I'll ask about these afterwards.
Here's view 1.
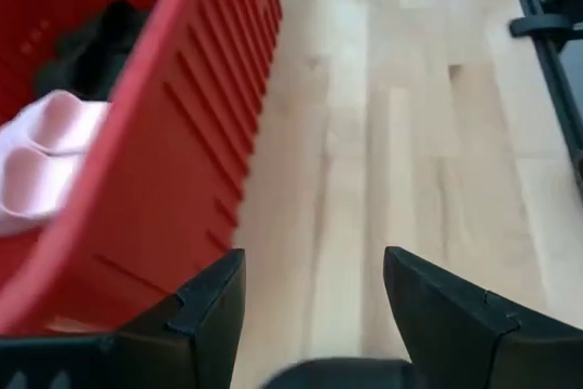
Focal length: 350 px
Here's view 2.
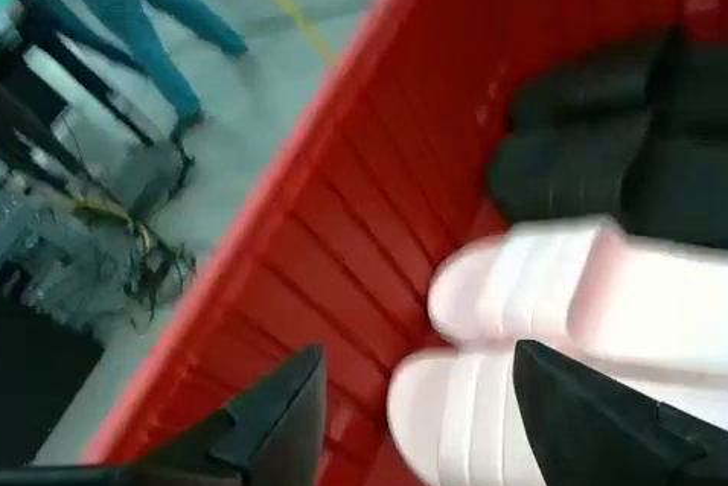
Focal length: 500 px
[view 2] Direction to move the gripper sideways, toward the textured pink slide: right.
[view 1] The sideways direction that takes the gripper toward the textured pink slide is left.
